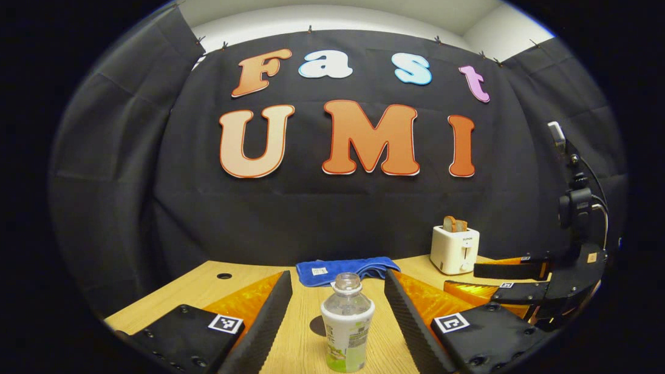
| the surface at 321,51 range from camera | 71.8 cm |
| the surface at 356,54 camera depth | 72.3 cm |
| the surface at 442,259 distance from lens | 57.7 cm |
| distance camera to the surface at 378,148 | 69.4 cm |
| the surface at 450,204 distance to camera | 72.1 cm |
